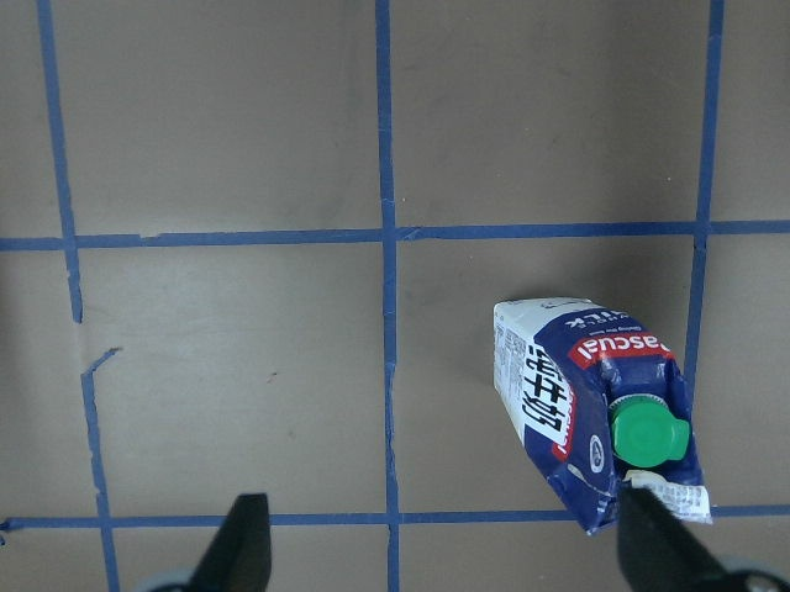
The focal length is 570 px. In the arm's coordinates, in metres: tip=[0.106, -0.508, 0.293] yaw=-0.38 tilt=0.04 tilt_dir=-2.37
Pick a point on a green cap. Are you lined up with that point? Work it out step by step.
Green cap: pixel (648, 434)
Spot straight below the gripper: (419, 321)
Offset right in the picture ≈ 0.102 m
Offset up in the picture ≈ -0.021 m
Picture right, in the arm's axes = (cos(yaw), sin(yaw)) = (cos(-0.38), sin(-0.38)) = (0.929, -0.371)
Picture up, in the arm's axes = (-sin(yaw), cos(yaw)) = (0.371, 0.929)
Move = offset right × picture right + offset up × picture up = 0.102 × (0.929, -0.371) + (-0.021) × (0.371, 0.929) = (0.087, -0.057) m
Goal = tip + move = (0.106, -0.508) + (0.087, -0.057) = (0.193, -0.565) m
Distance to move = √(0.087² + (-0.057)²) = 0.104 m
Lined up (within 0.02 m)? 0.104 ≥ 0.02, so no
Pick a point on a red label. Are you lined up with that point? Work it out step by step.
Red label: pixel (617, 348)
Spot straight below the gripper: (419, 321)
Offset right in the picture ≈ 0.095 m
Offset up in the picture ≈ 0.015 m, ignoring height (the point only appears below the landing spot because of the viewpoint)
Picture right, in the arm's axes = (cos(yaw), sin(yaw)) = (cos(-0.38), sin(-0.38)) = (0.929, -0.371)
Picture up, in the arm's axes = (-sin(yaw), cos(yaw)) = (0.371, 0.929)
Move = offset right × picture right + offset up × picture up = 0.095 × (0.929, -0.371) + 0.015 × (0.371, 0.929) = (0.094, -0.021) m
Goal = tip + move = (0.106, -0.508) + (0.094, -0.021) = (0.200, -0.529) m
Distance to move = √(0.094² + (-0.021)²) = 0.096 m
Lined up (within 0.02 m)? 0.096 ≥ 0.02, so no
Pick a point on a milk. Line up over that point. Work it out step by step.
Milk: pixel (586, 400)
Spot straight below the gripper: (419, 321)
Offset right in the picture ≈ 0.079 m
Offset up in the picture ≈ -0.009 m
Picture right, in the arm's axes = (cos(yaw), sin(yaw)) = (cos(-0.38), sin(-0.38)) = (0.929, -0.371)
Picture up, in the arm's axes = (-sin(yaw), cos(yaw)) = (0.371, 0.929)
Move = offset right × picture right + offset up × picture up = 0.079 × (0.929, -0.371) + (-0.009) × (0.371, 0.929) = (0.070, -0.038) m
Goal = tip + move = (0.106, -0.508) + (0.070, -0.038) = (0.176, -0.546) m
Distance to move = √(0.070² + (-0.038)²) = 0.080 m
Lined up to begin with (within 0.02 m)? 0.080 ≥ 0.02, so no
